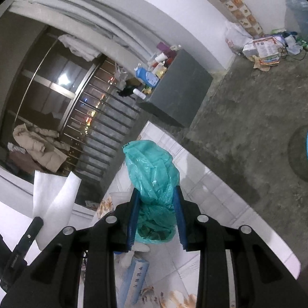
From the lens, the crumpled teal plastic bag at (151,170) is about 11.4 centimeters away.
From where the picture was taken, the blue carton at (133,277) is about 21.7 centimeters away.
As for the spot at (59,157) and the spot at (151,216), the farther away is the spot at (59,157).
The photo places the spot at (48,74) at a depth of 174.4 centimeters.
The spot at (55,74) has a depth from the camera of 180.6 centimeters.
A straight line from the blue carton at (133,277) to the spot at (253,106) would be 97.7 centimeters long.
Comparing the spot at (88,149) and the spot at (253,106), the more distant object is the spot at (88,149).
